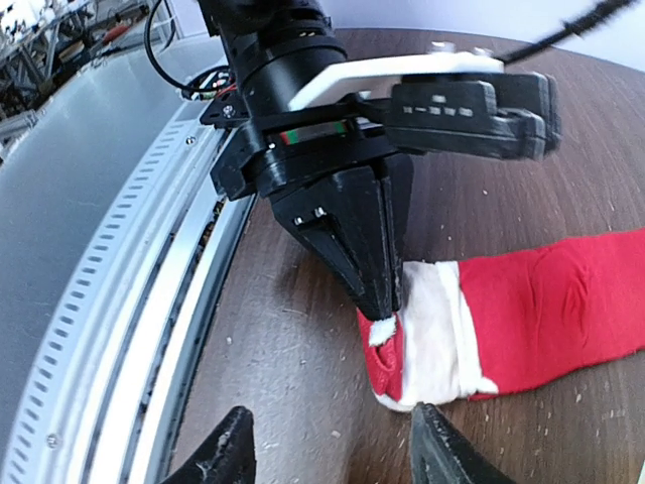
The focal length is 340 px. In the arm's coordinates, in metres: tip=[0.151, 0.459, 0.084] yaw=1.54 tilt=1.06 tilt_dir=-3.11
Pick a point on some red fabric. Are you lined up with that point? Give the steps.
Red fabric: at (556, 310)
Where the gripper would land if it went straight down: (348, 439)
Offset right in the image ~ 0.124 m
Offset up in the image ~ 0.054 m
Image right, in the arm's axes = (cos(yaw), sin(yaw)) = (cos(1.54), sin(1.54)) = (0.031, 1.000)
Image up, in the arm's axes = (-sin(yaw), cos(yaw)) = (-1.000, 0.031)
Move = offset right * image right + offset up * image up = 0.124 * (0.031, 1.000) + 0.054 * (-1.000, 0.031) = (-0.050, 0.126) m
New position = tip + move = (0.151, 0.459) + (-0.050, 0.126) = (0.101, 0.585) m
Length of the move = sqrt((-0.050)**2 + 0.126**2) = 0.136 m
Lined up (within 0.02 m)? 0.136 >= 0.02, so no
